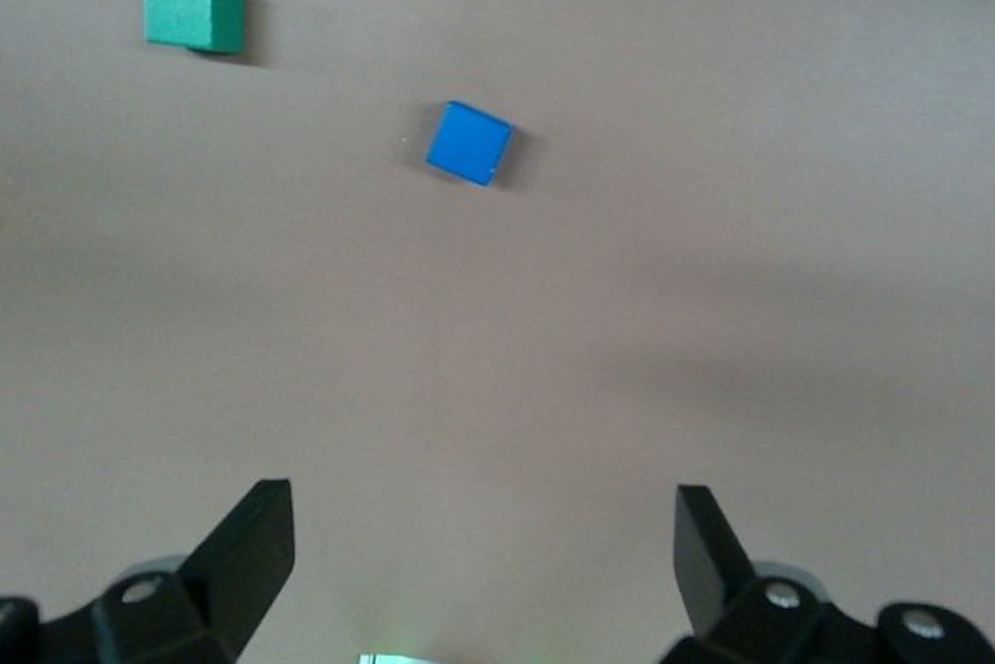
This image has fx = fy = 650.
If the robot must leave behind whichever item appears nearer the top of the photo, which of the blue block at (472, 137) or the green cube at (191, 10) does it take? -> the blue block
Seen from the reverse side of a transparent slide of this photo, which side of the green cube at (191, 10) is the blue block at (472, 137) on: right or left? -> left
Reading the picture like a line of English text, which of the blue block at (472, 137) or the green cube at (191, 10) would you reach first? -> the green cube
